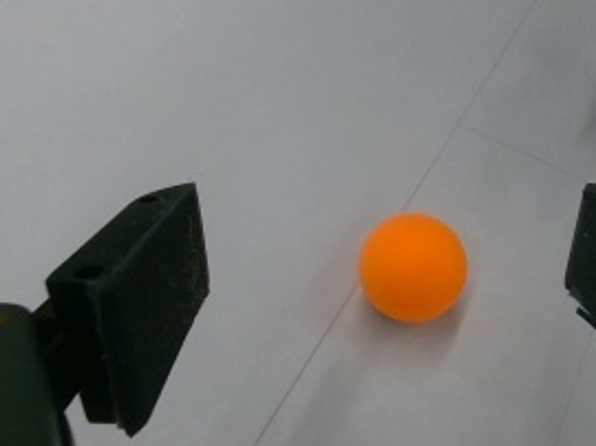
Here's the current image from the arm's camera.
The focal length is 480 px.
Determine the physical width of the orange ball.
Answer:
Looks like 4 centimeters.
